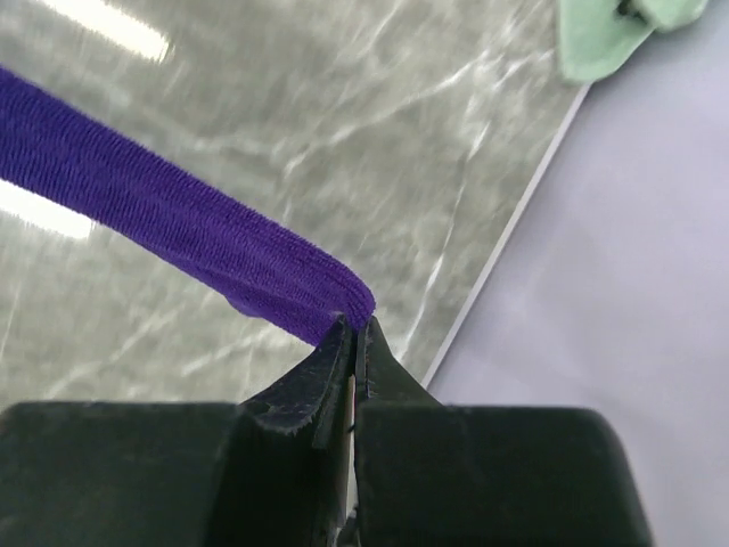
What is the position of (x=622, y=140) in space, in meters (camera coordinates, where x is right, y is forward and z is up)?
(0.183, 0.326, 0.096)

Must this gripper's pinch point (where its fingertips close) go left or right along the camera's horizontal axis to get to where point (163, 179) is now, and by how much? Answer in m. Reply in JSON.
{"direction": "left", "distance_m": 0.052}

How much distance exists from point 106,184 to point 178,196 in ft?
0.064

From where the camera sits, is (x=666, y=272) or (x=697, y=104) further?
(x=697, y=104)

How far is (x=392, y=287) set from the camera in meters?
0.370

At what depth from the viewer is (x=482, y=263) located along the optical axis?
0.383 metres

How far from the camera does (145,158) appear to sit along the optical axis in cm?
11.9

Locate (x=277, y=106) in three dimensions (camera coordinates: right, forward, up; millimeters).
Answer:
(-68, 316, 116)

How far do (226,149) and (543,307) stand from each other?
0.256 metres

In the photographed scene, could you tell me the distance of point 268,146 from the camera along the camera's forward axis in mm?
321

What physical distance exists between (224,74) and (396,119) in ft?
0.410

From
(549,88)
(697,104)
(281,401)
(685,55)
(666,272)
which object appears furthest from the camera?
(549,88)

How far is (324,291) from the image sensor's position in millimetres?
136

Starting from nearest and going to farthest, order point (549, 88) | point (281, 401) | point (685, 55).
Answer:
point (281, 401) < point (685, 55) < point (549, 88)

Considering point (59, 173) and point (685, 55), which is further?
point (685, 55)

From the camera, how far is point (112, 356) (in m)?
0.336

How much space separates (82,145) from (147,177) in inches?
0.70

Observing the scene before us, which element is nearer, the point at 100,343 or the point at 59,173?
the point at 59,173

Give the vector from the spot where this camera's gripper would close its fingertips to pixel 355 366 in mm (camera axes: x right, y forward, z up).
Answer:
(1, -45, -4)

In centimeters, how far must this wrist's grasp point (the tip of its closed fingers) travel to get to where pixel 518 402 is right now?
20.8

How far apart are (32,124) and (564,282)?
0.309m

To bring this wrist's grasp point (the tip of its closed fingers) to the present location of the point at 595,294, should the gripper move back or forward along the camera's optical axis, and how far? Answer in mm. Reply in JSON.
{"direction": "forward", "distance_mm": 142}

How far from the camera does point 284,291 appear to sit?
0.139m

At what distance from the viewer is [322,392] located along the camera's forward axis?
85 millimetres

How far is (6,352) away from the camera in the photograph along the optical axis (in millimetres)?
319

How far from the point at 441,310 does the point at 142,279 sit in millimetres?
237

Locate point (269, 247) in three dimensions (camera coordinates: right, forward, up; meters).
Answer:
(-0.030, 0.130, 0.007)
